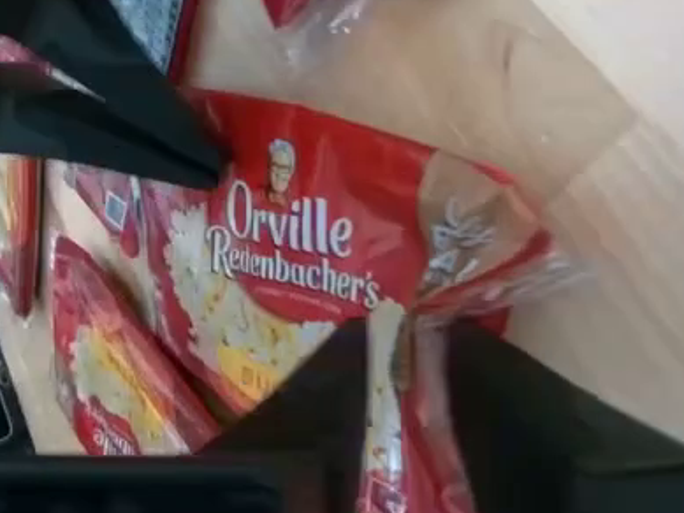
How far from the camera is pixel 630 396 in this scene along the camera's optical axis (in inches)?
4.29

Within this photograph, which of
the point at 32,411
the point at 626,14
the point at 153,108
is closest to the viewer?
the point at 626,14

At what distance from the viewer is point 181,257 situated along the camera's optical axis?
18.8 cm

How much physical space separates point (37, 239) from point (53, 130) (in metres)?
0.204

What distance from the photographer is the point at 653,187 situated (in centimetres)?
10.1

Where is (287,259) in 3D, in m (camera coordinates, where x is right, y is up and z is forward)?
(-0.014, -0.001, 0.146)

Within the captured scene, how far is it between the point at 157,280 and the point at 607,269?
6.00 inches

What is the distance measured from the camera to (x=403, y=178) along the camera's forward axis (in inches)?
4.58

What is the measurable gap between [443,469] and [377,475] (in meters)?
0.018

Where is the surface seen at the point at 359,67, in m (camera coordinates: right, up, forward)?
(0.005, 0.048, 0.144)

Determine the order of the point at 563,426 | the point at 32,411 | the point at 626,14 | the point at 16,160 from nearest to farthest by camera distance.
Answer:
the point at 563,426 → the point at 626,14 → the point at 16,160 → the point at 32,411

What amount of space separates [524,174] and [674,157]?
28mm

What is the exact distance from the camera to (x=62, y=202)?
11.53 inches

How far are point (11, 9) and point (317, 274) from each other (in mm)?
93

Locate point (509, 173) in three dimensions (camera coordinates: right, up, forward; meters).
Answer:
(0.035, 0.017, 0.118)

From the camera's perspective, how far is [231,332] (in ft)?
0.570

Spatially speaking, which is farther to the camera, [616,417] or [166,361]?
[166,361]

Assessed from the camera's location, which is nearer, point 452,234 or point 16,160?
point 452,234

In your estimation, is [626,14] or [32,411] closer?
[626,14]

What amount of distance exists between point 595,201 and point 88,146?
122mm

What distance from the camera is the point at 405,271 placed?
11.9cm

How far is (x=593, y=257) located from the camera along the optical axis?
110 mm

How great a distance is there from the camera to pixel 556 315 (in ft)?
0.384
